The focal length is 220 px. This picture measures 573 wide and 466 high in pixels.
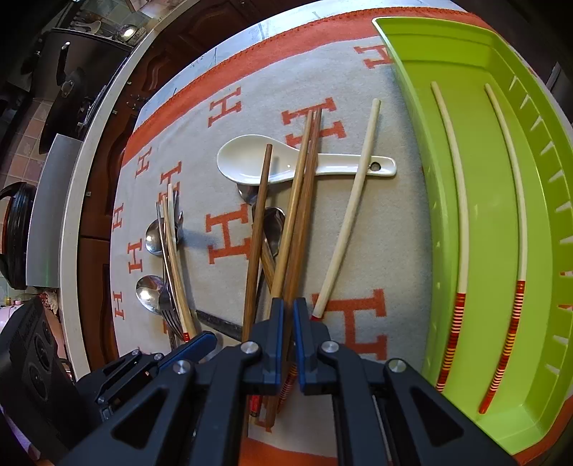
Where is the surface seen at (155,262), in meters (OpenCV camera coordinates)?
(-0.151, 0.019, 0.218)

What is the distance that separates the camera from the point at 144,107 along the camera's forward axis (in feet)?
1.137

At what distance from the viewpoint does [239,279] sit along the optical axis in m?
0.163

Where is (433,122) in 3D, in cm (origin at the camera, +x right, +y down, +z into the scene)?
(10.0, -8.5, 10.7)

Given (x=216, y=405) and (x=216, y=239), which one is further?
(x=216, y=239)

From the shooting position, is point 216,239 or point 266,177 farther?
point 216,239

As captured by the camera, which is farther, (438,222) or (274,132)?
(274,132)

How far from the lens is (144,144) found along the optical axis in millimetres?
282

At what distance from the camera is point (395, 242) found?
0.118 meters

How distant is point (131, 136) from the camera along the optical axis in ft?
1.064

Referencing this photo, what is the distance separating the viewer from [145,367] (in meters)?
0.112

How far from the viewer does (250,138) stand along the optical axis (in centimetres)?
14.6

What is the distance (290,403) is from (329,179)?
164 millimetres

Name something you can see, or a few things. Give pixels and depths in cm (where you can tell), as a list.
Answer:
- pan (68, 89)
- cream chopstick (353, 212): 12.3 cm
- white ceramic spoon (250, 161): 14.8 cm
- green tray (476, 151)

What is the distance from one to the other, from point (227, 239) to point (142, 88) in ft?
2.168

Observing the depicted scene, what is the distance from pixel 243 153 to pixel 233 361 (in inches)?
5.29

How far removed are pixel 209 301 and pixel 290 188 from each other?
11.4 cm

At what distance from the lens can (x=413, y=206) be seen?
0.377 ft
